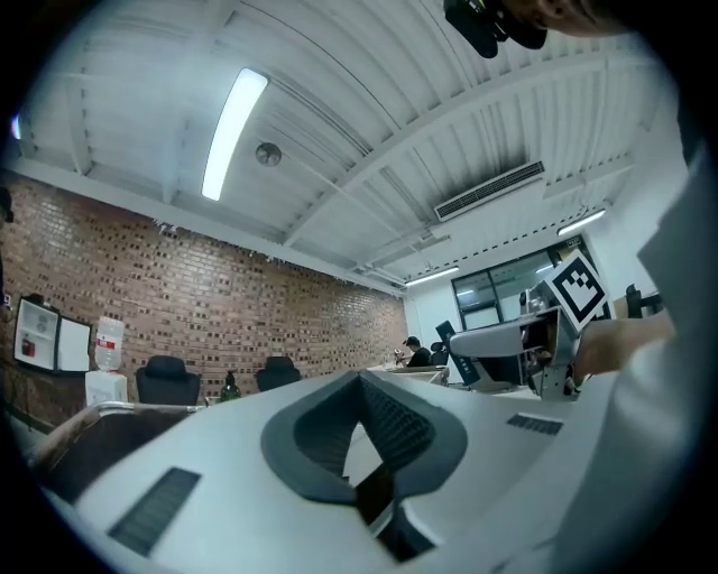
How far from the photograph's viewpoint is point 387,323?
4.87 metres

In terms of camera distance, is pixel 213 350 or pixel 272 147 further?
pixel 213 350

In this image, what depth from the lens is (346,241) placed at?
3.46 meters

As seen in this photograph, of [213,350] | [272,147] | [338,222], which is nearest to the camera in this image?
[272,147]

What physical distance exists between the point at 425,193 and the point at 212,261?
3417mm

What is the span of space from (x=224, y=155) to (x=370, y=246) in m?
2.99

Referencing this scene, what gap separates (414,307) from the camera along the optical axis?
5.50 metres

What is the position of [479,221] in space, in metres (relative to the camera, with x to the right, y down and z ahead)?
(2.379, -1.309, 2.962)

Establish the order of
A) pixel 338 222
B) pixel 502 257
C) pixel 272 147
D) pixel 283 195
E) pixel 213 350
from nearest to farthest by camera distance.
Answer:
1. pixel 272 147
2. pixel 213 350
3. pixel 283 195
4. pixel 338 222
5. pixel 502 257

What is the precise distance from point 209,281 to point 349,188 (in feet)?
7.64

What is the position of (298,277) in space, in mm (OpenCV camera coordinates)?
(-1209, -152, 3121)

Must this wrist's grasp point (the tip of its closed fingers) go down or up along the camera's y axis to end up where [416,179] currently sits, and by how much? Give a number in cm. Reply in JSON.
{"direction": "up", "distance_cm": 158.4}

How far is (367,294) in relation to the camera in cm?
454.2

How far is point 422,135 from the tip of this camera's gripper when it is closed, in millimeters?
2159

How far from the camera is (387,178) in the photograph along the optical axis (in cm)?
215.9

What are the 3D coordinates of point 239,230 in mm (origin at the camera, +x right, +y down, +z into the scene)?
(-2091, -938, 2459)

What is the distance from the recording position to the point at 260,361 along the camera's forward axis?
2.13m

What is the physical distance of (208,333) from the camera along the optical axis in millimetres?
1730

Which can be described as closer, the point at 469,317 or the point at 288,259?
the point at 288,259

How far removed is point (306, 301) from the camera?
3092mm

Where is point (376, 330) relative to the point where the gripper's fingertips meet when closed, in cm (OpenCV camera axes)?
(35.2, 112.5, 427.7)

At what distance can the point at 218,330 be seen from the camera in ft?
6.04

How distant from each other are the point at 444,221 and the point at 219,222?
12.292 feet

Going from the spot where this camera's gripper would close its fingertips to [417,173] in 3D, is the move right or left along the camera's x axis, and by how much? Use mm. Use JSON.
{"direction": "right", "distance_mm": 763}

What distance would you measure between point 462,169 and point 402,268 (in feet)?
10.07

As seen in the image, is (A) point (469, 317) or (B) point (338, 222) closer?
(B) point (338, 222)

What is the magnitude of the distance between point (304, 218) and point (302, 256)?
0.90m
